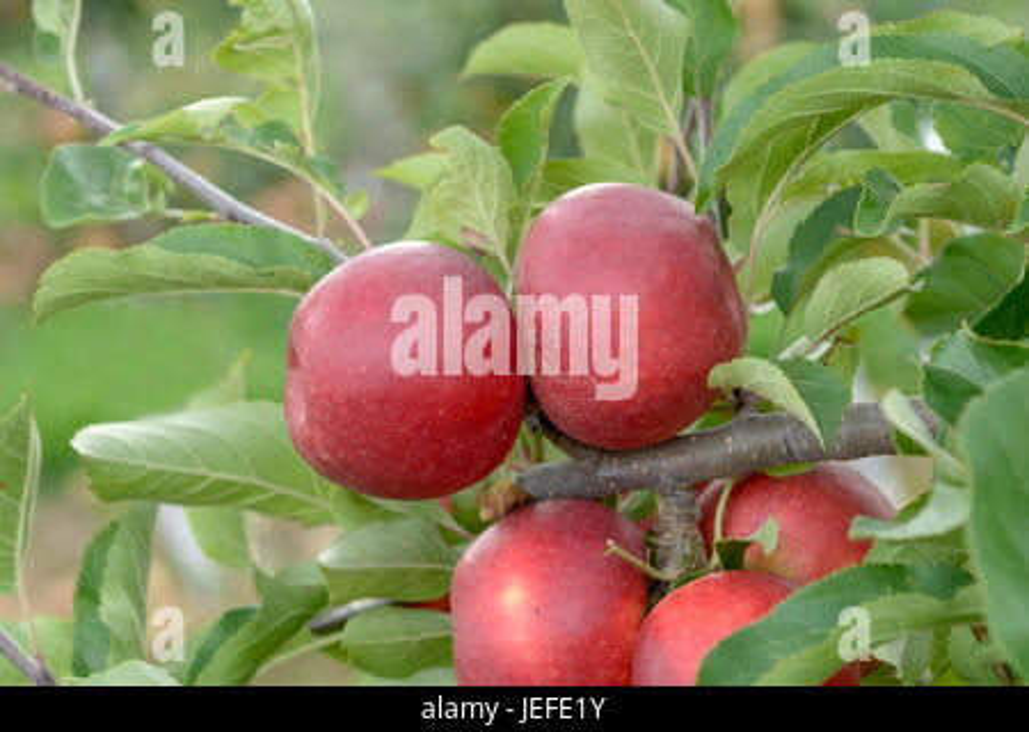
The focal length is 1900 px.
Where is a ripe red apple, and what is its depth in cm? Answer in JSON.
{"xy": [664, 312], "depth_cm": 55.8}
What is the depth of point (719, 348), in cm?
56.9
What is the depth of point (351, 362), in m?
0.562
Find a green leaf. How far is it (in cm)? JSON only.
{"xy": [184, 268], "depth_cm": 59.1}
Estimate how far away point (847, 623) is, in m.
0.478
